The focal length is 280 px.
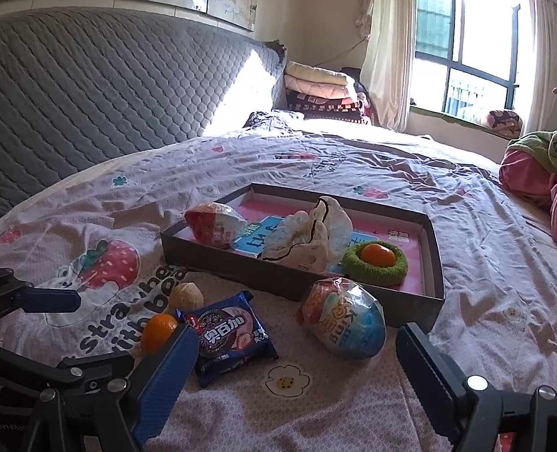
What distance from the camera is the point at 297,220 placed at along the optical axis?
31.7 cm

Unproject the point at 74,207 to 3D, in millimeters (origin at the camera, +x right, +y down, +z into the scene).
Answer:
(-374, -43, 405)

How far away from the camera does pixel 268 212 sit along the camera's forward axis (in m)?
0.442

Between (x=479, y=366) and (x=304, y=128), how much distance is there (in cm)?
120.2

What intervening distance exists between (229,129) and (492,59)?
350.8 centimetres

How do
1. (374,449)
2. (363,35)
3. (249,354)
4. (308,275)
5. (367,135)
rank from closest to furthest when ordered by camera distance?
1. (374,449)
2. (249,354)
3. (308,275)
4. (367,135)
5. (363,35)

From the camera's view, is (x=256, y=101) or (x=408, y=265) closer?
(x=408, y=265)

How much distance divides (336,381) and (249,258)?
13.4cm

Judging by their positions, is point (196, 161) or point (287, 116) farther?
point (287, 116)

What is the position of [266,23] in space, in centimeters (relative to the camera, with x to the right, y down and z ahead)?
(-13.4, -167.2, 182.0)

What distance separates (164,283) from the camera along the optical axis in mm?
260

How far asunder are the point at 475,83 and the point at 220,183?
3706mm

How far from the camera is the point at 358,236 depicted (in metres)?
0.373

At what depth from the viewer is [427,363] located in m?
0.075

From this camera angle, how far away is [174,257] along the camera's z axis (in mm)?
301

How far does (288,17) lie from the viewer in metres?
2.092

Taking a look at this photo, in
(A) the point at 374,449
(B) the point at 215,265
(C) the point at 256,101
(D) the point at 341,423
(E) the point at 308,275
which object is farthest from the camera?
(C) the point at 256,101

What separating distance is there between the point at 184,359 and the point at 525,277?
45.1 centimetres

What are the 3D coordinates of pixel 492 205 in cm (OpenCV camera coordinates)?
(52.3, -6.5, 53.0)

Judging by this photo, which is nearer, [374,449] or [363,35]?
[374,449]

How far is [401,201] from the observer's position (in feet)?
1.726

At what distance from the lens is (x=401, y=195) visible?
551 millimetres

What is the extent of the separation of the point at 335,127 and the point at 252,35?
3.649 ft
